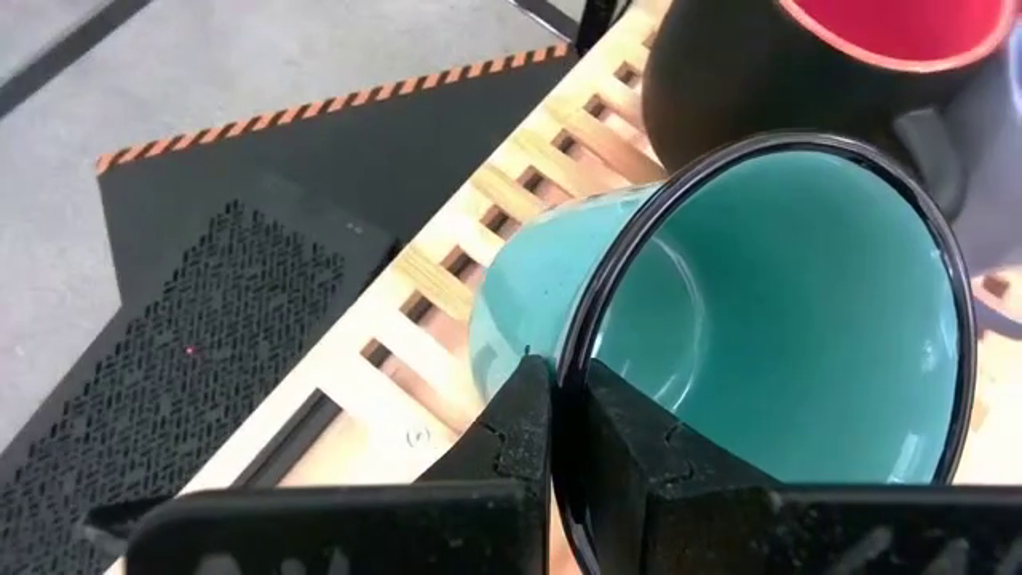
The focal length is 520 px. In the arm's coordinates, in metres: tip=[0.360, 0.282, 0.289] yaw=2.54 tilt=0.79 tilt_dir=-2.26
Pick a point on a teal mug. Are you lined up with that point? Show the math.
Teal mug: pixel (754, 280)
Where the gripper would land, going straight down: (563, 383)
Error right in the image ≈ 0.057 m
Error up in the image ≈ 0.033 m
Image right, in the arm's axes = (cos(yaw), sin(yaw)) = (cos(2.54), sin(2.54)) = (-0.824, 0.566)
Image up, in the arm's axes = (-sin(yaw), cos(yaw)) = (-0.566, -0.824)
Move = error right × image right + error up × image up = 0.057 × (-0.824, 0.566) + 0.033 × (-0.566, -0.824) = (-0.066, 0.005) m
Goal = tip + move = (0.360, 0.282) + (-0.066, 0.005) = (0.294, 0.287) m
Length of the move = √((-0.066)² + 0.005²) = 0.066 m
Lined up (within 0.02 m)? 0.066 ≥ 0.02, so no
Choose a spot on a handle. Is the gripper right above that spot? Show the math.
Handle: pixel (920, 128)
Where the gripper would land, going straight down: (563, 383)
Error right in the image ≈ 0.112 m
Error up in the image ≈ 0.079 m
Image right, in the arm's axes = (cos(yaw), sin(yaw)) = (cos(2.54), sin(2.54)) = (-0.824, 0.566)
Image up, in the arm's axes = (-sin(yaw), cos(yaw)) = (-0.566, -0.824)
Move = error right × image right + error up × image up = 0.112 × (-0.824, 0.566) + 0.079 × (-0.566, -0.824) = (-0.137, -0.002) m
Goal = tip + move = (0.360, 0.282) + (-0.137, -0.002) = (0.223, 0.280) m
Length of the move = √((-0.137)² + (-0.002)²) = 0.137 m
Lined up (within 0.02 m)? 0.137 ≥ 0.02, so no
